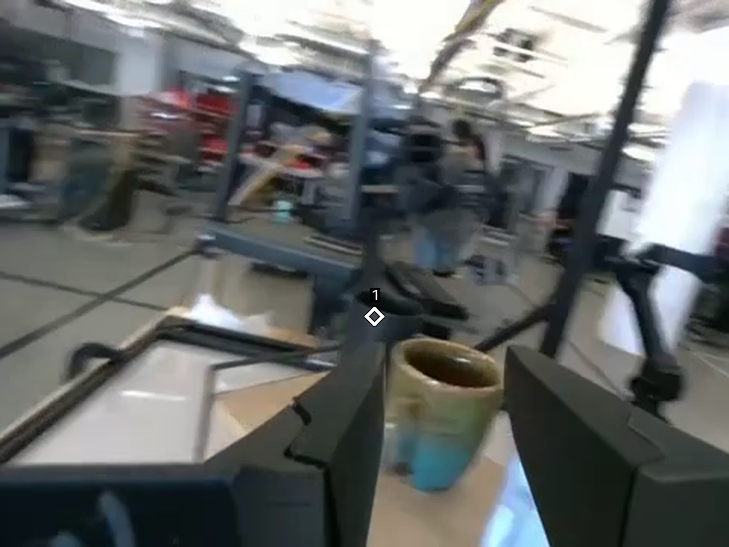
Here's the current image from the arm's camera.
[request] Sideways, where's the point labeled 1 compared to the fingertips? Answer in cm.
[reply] left 3.8
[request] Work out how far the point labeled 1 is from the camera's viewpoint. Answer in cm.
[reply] 46.6
